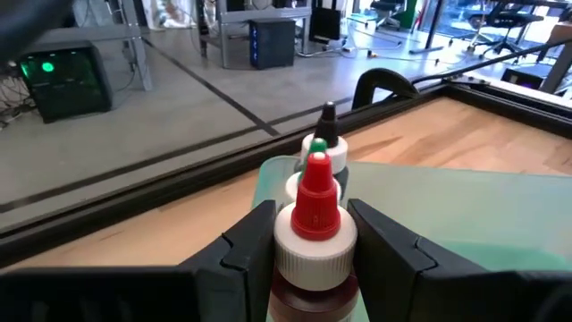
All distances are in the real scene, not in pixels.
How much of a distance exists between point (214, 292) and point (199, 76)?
124.58 inches

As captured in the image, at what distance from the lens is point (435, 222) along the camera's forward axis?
0.24m

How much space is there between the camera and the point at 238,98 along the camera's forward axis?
8.245 ft

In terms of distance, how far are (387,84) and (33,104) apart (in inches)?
108.78

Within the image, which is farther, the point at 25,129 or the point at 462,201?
the point at 25,129

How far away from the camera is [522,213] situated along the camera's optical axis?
0.22 meters

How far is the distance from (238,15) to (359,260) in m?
3.19

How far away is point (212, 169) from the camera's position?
0.924 ft

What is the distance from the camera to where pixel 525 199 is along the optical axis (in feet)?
0.71

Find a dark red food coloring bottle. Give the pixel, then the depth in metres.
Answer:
(313, 224), 0.085 metres

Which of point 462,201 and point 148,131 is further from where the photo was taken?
point 148,131

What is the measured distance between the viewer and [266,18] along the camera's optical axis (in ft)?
9.77

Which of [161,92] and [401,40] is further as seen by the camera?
[401,40]

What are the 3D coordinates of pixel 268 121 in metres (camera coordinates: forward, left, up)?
(2.191, 0.145, 0.321)

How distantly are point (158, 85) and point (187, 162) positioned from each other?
1.36m

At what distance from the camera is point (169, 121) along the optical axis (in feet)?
7.08

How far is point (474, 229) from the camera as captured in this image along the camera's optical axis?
240 mm

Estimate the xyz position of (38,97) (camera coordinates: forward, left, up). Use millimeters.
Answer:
(2015, 1752, 470)
